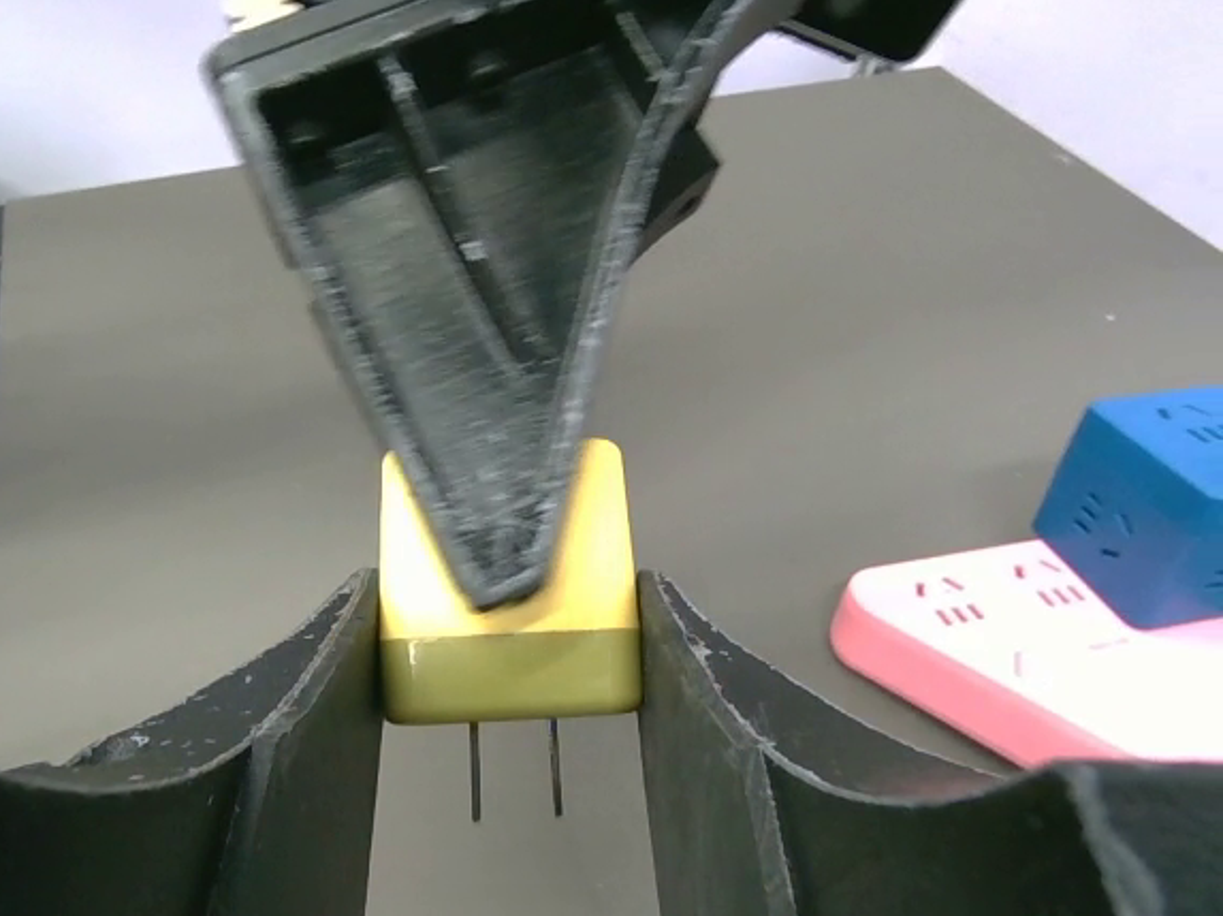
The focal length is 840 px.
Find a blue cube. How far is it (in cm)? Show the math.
Position in the image: (1149, 496)
Edge pixels: (1128, 398), (1128, 622)
Size in the image = 622 - 398 = 224 px
Physical size: about 7.9 cm
Depth = focal length * physical size / size in the image = 840 * 7.9 / 224 = 29.6 cm
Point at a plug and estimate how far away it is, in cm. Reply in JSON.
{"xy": [511, 675], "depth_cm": 12.7}
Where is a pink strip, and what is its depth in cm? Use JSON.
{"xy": [1010, 667], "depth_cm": 27.6}
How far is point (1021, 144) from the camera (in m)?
0.607
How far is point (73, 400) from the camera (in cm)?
39.6
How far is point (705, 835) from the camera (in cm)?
9.1
